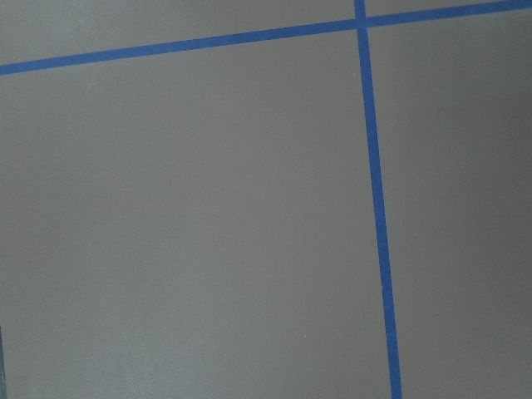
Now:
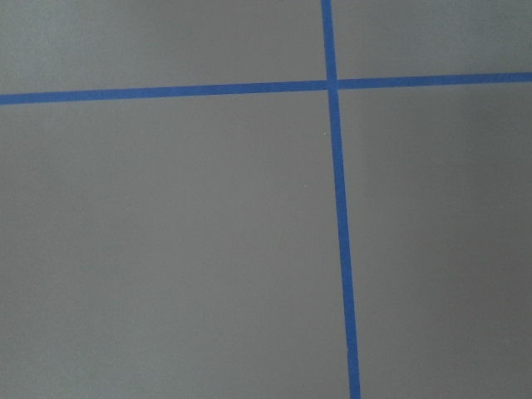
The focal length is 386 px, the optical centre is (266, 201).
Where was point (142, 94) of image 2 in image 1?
[173, 48]
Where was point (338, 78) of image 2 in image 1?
[367, 16]
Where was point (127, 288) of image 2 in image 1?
[172, 234]
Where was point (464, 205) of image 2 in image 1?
[503, 140]
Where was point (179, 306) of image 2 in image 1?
[220, 249]
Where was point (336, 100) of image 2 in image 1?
[365, 39]
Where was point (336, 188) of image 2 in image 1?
[368, 129]
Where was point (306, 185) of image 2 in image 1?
[337, 128]
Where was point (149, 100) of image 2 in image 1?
[180, 54]
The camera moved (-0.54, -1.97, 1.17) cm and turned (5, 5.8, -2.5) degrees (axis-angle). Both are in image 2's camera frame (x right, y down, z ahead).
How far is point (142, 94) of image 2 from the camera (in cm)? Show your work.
Same point in image 1: (173, 48)
Lens distortion: small
Without the rotation = (173, 48) rotated by (-5, -5.8, 2.5) degrees = (140, 77)
Disparity in y = 77 - 94 = -17 px
Pixels from centre = 77 - 201 = -124 px
Depth = (focal length * move down - pixels from centre * move ahead) / disparity = (386 * (-1.97) - (-124) * 1.17) / (-17) = (-760.42 - (-145.08)) / (-17) = -615.34 / (-17) = 36.2 cm
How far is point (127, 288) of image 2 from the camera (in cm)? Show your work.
Same point in image 1: (172, 234)
Lens distortion: small
Without the rotation = (172, 234) rotated by (-5, -5.8, 2.5) degrees = (126, 265)
Disparity in y = 265 - 288 = -23 px
Pixels from centre = 265 - 201 = 64 px
Depth = (focal length * move down - pixels from centre * move ahead) / disparity = (386 * (-1.97) - 64 * 1.17) / (-23) = (-760.42 - 74.88) / (-23) = -835.3 / (-23) = 36.3 cm
